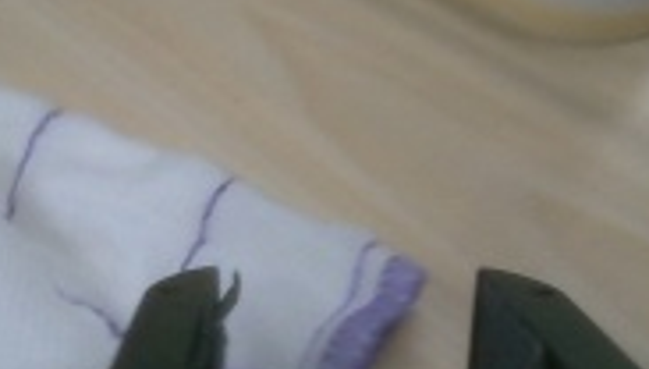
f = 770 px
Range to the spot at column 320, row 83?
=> The camera is 7.5 in from the spot at column 320, row 83.
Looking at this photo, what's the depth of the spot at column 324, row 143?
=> Estimated at 7.1 in.
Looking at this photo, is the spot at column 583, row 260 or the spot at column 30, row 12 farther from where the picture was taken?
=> The spot at column 30, row 12 is further away.
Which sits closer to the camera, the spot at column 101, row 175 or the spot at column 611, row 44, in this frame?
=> Should be the spot at column 101, row 175.
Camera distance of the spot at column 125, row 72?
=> The depth is 7.6 in.
